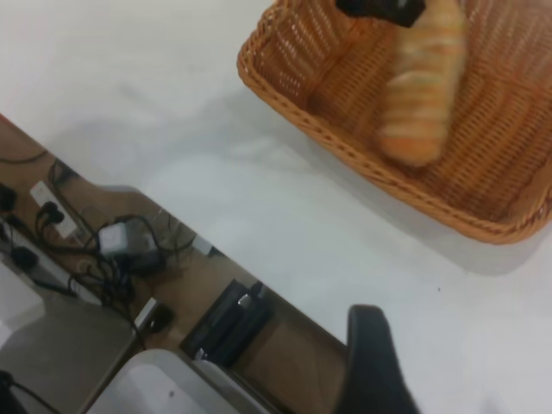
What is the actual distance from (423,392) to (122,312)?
1187mm

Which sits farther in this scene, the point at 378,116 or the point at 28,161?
the point at 28,161

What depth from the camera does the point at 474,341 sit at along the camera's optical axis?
1.411ft

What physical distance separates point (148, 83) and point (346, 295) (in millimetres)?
333

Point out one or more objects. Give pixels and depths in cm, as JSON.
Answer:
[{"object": "bread", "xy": [423, 87], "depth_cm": 44.3}, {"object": "basket", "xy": [345, 146], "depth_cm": 42.2}]

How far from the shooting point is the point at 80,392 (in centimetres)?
122.4

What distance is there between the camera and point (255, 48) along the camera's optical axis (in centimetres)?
47.1

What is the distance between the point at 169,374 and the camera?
80.4 cm

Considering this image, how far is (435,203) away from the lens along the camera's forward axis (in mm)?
384

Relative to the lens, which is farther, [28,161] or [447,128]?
[28,161]

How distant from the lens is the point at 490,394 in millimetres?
415

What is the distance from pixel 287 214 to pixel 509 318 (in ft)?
0.694

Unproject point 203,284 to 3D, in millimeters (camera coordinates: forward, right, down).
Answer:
(1499, -194, 210)

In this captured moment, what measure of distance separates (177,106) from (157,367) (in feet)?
1.408

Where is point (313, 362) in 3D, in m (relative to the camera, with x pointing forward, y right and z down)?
(1.349, 0.106, 0.390)

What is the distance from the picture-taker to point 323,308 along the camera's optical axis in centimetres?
47.0

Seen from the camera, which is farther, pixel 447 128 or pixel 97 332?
pixel 97 332

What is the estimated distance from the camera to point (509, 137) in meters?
0.462
